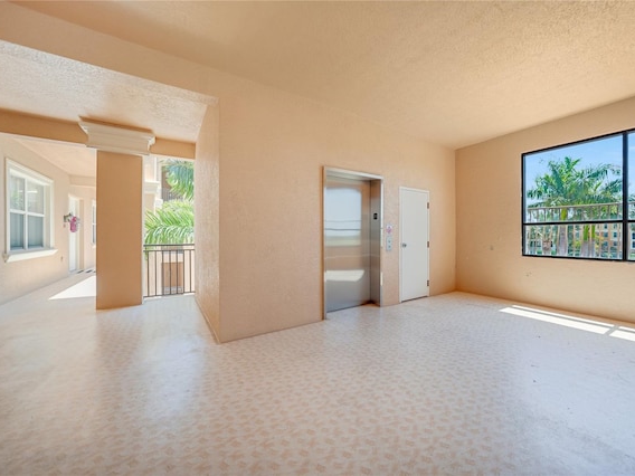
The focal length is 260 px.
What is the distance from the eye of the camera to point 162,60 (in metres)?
2.72

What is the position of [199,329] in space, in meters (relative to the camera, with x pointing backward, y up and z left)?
(-3.47, -1.19, 1.53)

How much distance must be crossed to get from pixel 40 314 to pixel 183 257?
90.0 inches

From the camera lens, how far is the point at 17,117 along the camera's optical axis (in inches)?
157

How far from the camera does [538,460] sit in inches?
53.5

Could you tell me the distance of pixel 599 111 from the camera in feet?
12.0

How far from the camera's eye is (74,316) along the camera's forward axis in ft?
13.1

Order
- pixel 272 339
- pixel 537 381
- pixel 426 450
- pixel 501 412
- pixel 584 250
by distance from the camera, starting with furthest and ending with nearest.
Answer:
pixel 584 250 > pixel 272 339 > pixel 537 381 > pixel 501 412 > pixel 426 450

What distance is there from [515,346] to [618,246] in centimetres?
254

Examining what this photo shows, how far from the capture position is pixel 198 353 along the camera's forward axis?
9.02 feet

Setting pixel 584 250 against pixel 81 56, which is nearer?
pixel 81 56

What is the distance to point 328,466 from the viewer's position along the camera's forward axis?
1374 millimetres

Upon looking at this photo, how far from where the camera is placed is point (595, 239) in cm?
381

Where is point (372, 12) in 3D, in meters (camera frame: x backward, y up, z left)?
(-2.14, 1.86, -0.46)

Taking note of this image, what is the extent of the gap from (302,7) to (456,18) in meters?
1.30

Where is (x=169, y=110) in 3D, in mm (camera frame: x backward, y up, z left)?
(-3741, 1792, 2067)

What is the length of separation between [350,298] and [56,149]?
21.2 ft

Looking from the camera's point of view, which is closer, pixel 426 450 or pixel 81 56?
pixel 426 450

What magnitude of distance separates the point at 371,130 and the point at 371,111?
1.14ft

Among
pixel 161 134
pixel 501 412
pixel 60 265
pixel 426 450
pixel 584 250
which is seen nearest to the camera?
pixel 426 450

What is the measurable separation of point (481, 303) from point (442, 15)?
425 centimetres

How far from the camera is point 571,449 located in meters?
1.42

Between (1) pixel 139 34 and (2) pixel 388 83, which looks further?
(2) pixel 388 83
